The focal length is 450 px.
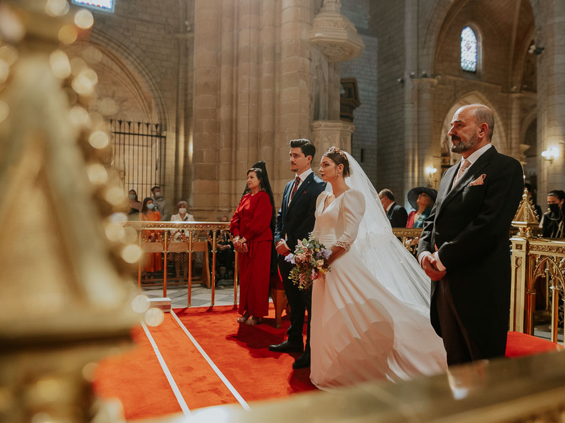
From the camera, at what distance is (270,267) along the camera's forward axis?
5.12 meters

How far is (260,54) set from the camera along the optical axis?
7.83m

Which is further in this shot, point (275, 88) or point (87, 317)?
point (275, 88)

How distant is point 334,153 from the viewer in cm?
336

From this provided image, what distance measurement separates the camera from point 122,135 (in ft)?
57.0

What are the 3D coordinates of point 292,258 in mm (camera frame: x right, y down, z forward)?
(75, 346, 3295)

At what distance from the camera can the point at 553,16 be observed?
12.2 metres

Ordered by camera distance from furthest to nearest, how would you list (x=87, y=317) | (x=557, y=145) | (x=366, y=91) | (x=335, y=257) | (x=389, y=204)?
(x=366, y=91) > (x=557, y=145) > (x=389, y=204) > (x=335, y=257) > (x=87, y=317)

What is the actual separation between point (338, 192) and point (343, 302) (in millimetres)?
838

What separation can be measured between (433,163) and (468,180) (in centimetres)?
1697

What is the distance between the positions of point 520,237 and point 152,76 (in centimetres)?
1554

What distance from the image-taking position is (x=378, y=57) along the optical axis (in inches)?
835

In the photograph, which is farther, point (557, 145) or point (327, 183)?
point (557, 145)

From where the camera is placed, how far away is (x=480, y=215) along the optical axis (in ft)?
7.63

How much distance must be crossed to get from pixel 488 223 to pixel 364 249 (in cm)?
147

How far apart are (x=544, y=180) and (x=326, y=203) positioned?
11.5 meters

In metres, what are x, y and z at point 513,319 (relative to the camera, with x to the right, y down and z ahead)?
(2.47, 1.16, 4.66)

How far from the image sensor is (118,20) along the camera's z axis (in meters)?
16.5

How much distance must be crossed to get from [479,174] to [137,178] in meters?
16.3

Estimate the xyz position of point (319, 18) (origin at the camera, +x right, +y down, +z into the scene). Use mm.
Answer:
(631, -3264, 7463)

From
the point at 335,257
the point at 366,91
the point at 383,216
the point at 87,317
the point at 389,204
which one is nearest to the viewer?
the point at 87,317

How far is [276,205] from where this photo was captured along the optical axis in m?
7.33

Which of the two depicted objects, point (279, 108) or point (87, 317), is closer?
point (87, 317)
